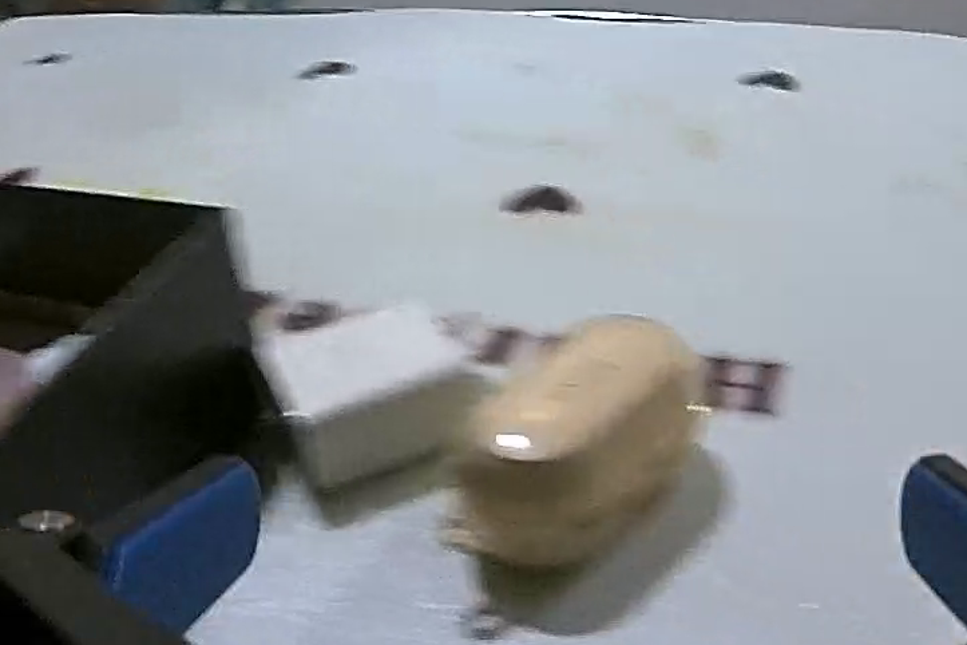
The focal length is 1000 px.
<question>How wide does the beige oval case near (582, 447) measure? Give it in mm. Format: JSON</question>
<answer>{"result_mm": 46}</answer>
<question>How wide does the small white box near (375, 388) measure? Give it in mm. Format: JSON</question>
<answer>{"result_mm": 51}</answer>
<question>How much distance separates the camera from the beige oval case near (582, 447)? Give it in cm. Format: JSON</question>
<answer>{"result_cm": 22.0}</answer>
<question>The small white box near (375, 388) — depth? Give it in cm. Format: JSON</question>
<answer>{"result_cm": 25.8}</answer>
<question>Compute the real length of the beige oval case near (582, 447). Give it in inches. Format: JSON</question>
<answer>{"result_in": 2.9}</answer>
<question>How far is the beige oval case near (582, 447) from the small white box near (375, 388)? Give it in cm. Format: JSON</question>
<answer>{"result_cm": 6.8}</answer>
